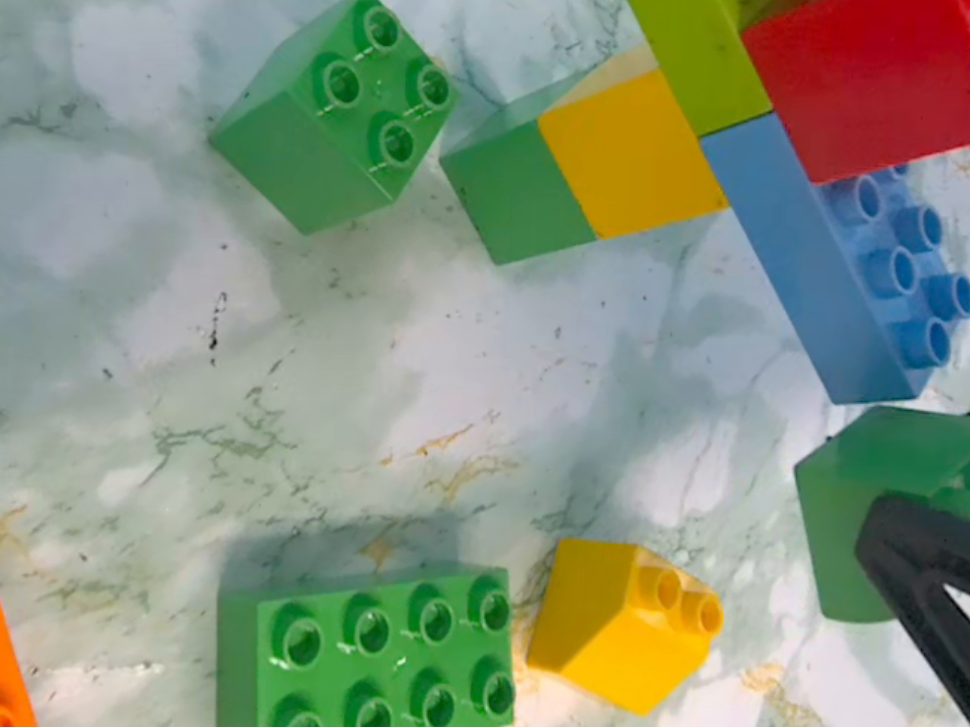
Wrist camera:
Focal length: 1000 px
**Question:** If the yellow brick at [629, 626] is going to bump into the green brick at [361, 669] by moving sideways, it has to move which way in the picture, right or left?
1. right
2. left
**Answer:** 2

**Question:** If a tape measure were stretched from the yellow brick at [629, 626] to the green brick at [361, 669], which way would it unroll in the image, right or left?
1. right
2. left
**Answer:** 2

